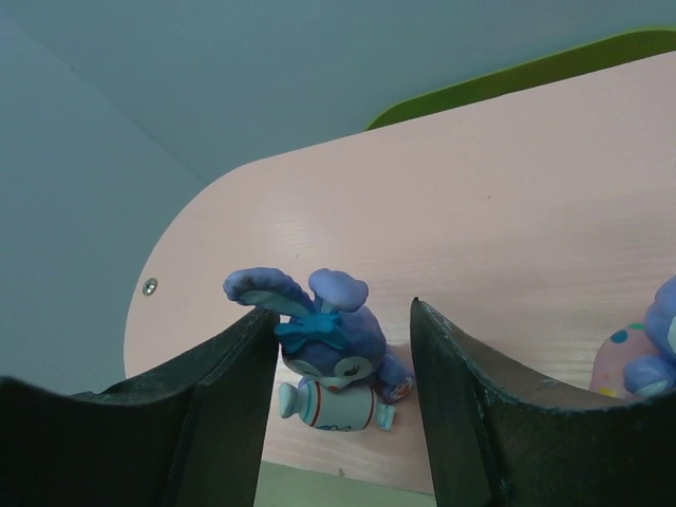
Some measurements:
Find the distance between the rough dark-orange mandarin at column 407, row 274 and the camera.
I can't answer that: there isn't a rough dark-orange mandarin in the photo.
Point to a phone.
I don't see any phone in this image.
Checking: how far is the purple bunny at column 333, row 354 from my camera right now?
12.9cm
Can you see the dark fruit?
No
